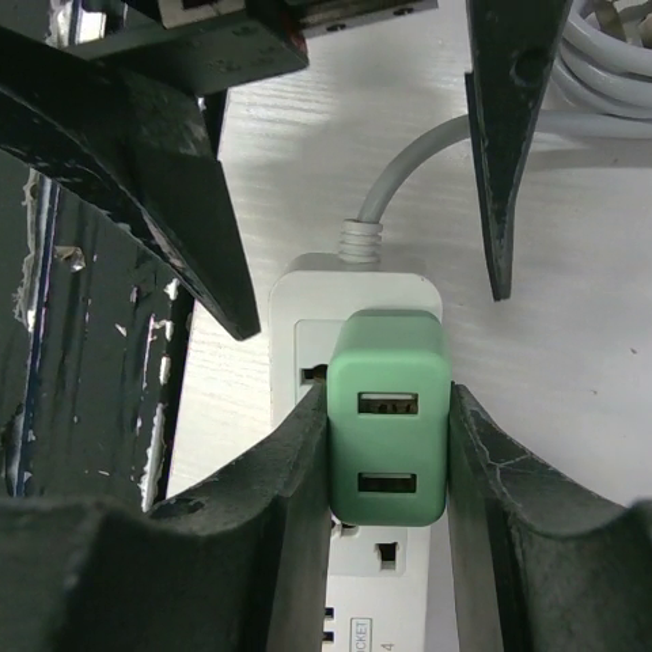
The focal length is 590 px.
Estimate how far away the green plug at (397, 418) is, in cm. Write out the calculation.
True size ≈ 2.4 cm
Edges: (329, 416), (446, 420)
Apparent size = √((446 − 329)² + (420 − 416)²) = 117 px
Distance from the camera = focal length × true size / apparent size = 590 × 2.4 / 117 = 12.1 cm
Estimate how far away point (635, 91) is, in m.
0.178
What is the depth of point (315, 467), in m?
0.100
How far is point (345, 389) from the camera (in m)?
0.121
